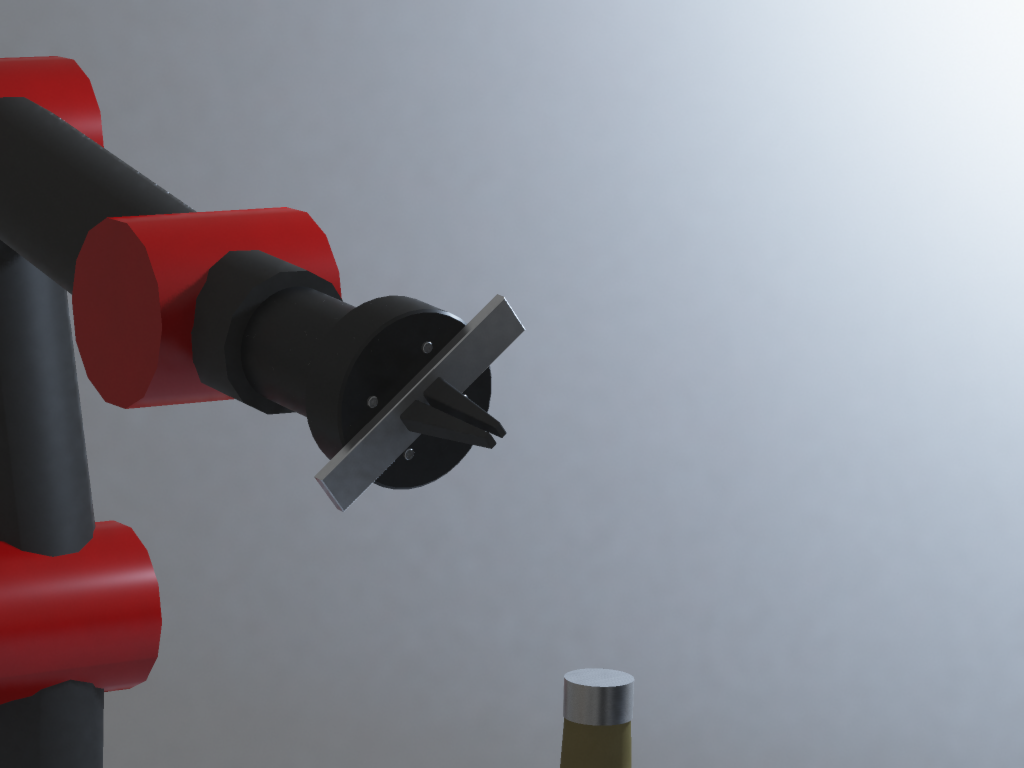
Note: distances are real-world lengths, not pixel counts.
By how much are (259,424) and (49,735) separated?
1.485ft

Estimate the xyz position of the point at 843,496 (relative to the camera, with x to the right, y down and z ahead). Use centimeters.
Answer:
(18.8, 6.4, 221.1)

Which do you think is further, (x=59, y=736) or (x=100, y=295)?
(x=59, y=736)

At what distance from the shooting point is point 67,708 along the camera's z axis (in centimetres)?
196.7

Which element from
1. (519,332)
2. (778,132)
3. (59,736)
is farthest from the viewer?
(778,132)

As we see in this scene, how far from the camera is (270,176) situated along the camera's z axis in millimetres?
2355

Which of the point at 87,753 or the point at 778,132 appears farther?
the point at 778,132

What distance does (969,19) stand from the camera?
6.997 ft

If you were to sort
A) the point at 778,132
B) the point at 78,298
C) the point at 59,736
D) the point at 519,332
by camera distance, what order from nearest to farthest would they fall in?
1. the point at 519,332
2. the point at 78,298
3. the point at 59,736
4. the point at 778,132

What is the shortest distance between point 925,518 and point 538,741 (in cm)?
29.2

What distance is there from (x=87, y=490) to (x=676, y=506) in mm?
418

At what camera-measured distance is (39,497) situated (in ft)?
6.43

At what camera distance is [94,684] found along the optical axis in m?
1.98

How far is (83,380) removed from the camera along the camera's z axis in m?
2.44

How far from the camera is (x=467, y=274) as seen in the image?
2.30 m

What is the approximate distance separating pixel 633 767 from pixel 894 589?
206 mm

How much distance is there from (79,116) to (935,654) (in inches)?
23.02

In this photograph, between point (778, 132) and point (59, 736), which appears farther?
point (778, 132)

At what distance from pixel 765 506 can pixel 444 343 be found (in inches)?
23.75

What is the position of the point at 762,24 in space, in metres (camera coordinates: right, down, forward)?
(0.141, -0.202, 2.190)

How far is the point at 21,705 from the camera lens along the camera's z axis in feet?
6.44

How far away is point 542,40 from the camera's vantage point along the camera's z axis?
2.26m

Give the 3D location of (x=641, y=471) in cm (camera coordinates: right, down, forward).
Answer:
(7.6, 5.1, 226.8)
